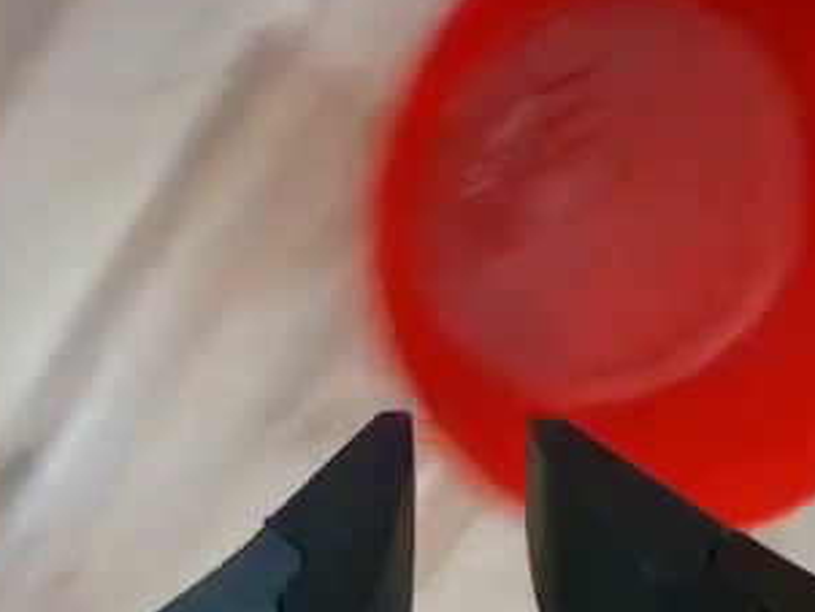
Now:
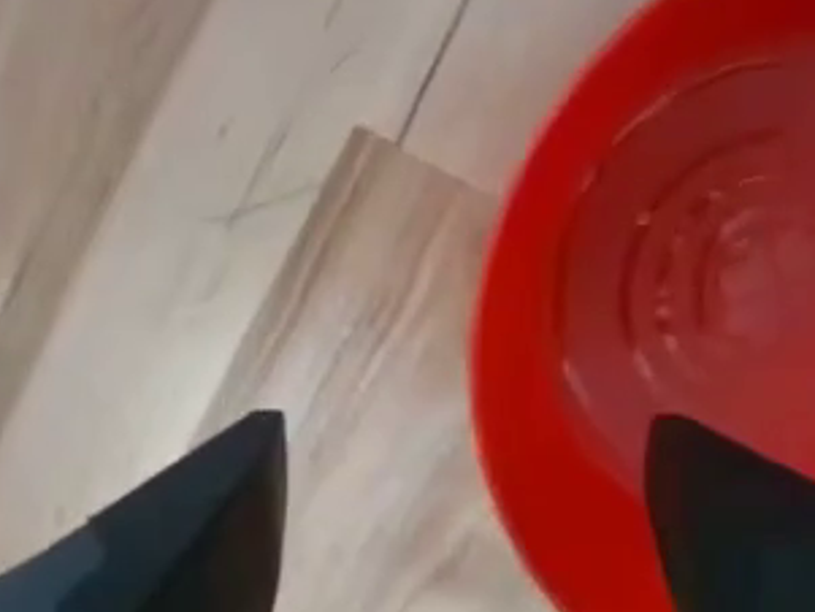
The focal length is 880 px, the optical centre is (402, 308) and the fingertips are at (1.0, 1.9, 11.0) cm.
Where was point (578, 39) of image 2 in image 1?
out of view
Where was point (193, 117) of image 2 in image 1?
out of view
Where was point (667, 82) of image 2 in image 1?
[528, 10]
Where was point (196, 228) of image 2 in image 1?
[109, 101]
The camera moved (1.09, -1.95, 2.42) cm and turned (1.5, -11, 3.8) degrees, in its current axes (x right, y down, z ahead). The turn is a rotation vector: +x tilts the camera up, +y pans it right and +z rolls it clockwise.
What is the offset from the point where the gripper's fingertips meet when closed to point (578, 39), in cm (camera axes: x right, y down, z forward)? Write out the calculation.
Same point in image 1: out of view, so can't triangulate
Estimated depth ≈ 15.1 cm
Right of the camera = (x - centre x) · depth / focal length = (578 - 402) · 15.1 / 880 = 3.0 cm
Down from the camera = (y - centre y) · depth / focal length = (39 - 308) · 15.1 / 880 = -4.6 cm
From the fingertips = (right, down, depth) - fingertips = (3.0, -4.6, 15.1) - (1.0, 1.9, 11.0) = (2.0, -6.5, 4.1) cm
Between the fingers? no
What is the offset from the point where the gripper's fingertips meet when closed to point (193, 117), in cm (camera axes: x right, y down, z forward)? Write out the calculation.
Same point in image 1: out of view, so can't triangulate
Estimated depth ≈ 15.3 cm
Right of the camera = (x - centre x) · depth / focal length = (193 - 402) · 15.3 / 880 = -3.6 cm
Down from the camera = (y - centre y) · depth / focal length = (117 - 308) · 15.3 / 880 = -3.3 cm
From the fingertips = (right, down, depth) - fingertips = (-3.6, -3.3, 15.3) - (1.0, 1.9, 11.0) = (-4.6, -5.2, 4.3) cm
Between the fingers? no
